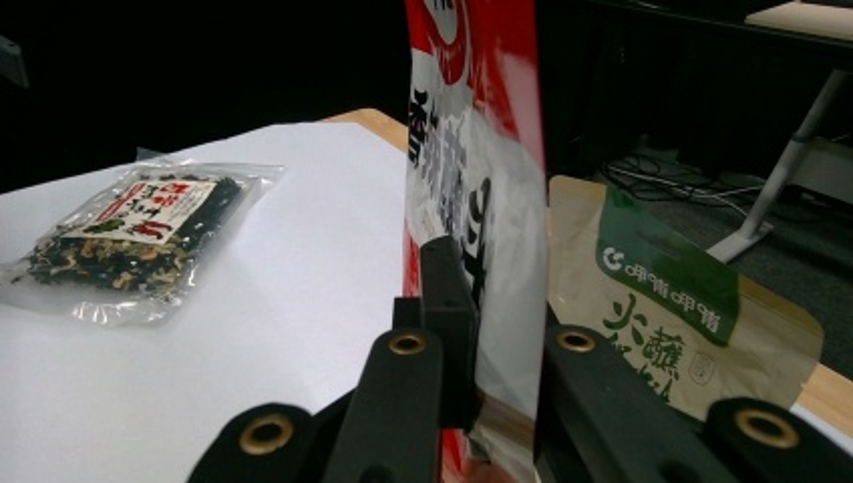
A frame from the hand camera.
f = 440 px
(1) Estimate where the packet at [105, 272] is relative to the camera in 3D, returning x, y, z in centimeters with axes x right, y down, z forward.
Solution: [-28.5, 2.8, 38.6]
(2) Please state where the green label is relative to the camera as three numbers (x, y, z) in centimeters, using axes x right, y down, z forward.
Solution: [10.2, 0.7, 20.1]
